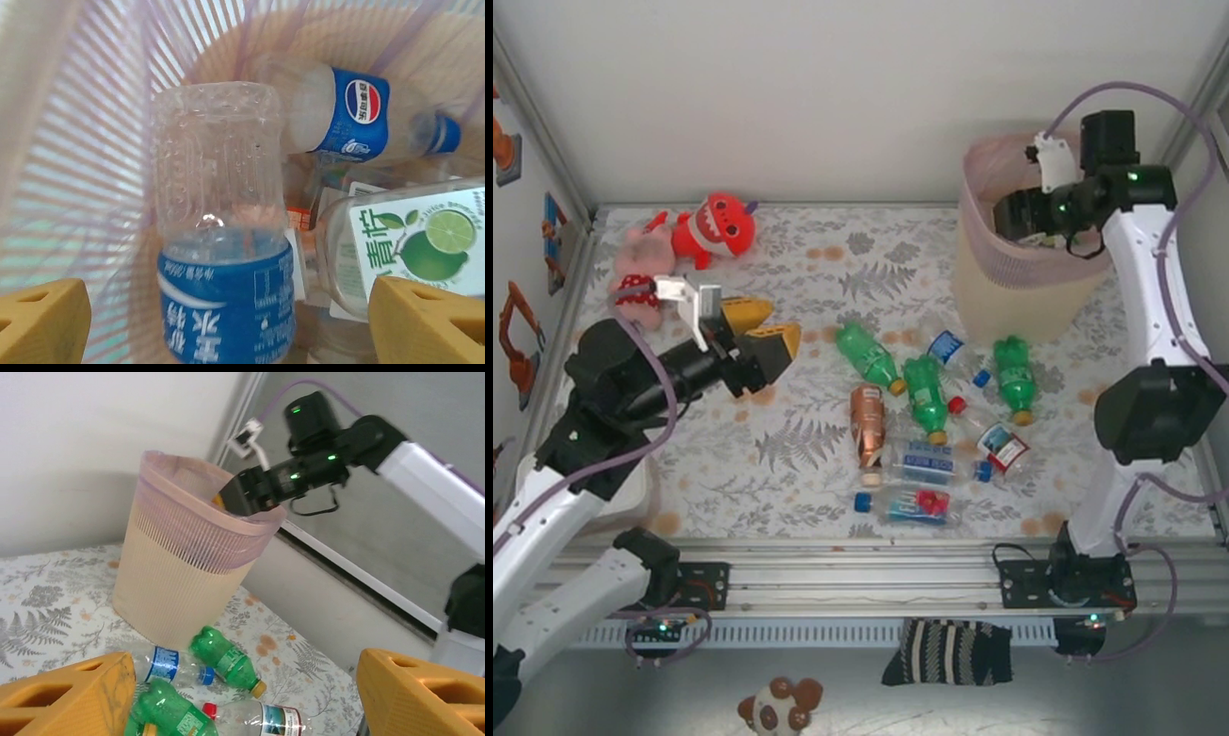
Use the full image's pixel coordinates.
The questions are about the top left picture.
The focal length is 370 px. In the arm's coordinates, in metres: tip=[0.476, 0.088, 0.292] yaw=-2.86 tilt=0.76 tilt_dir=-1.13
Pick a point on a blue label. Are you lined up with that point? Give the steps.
Blue label: at (226, 283)
Going straight down, the gripper lands at: (251, 286)
Gap right in the image ≈ -0.009 m
Gap up in the image ≈ 0.002 m
Image right, in the arm's axes = (cos(yaw), sin(yaw)) = (cos(-2.86), sin(-2.86)) = (-0.961, -0.278)
Image up, in the arm's axes = (-sin(yaw), cos(yaw)) = (0.278, -0.961)
Move = gap right × image right + gap up × image up = -0.009 × (-0.961, -0.278) + 0.002 × (0.278, -0.961) = (0.009, 0.001) m
New position = tip + move = (0.476, 0.088) + (0.009, 0.001) = (0.485, 0.089) m
Distance to move = √(0.009² + 0.001²) = 0.009 m
Lined up (within 0.02 m)? 0.009 < 0.02, so yes
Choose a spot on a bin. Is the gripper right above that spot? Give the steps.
Bin: at (47, 152)
Going straight down, the gripper lands at: (251, 286)
Gap right in the image ≈ -0.051 m
Gap up in the image ≈ 0.040 m
Image right, in the arm's axes = (cos(yaw), sin(yaw)) = (cos(-2.86), sin(-2.86)) = (-0.961, -0.278)
Image up, in the arm's axes = (-sin(yaw), cos(yaw)) = (0.278, -0.961)
Move = gap right × image right + gap up × image up = -0.051 × (-0.961, -0.278) + 0.040 × (0.278, -0.961) = (0.060, -0.024) m
New position = tip + move = (0.476, 0.088) + (0.060, -0.024) = (0.536, 0.064) m
Distance to move = √(0.060² + (-0.024)²) = 0.065 m
Lined up (within 0.02 m)? 0.065 ≥ 0.02, so no
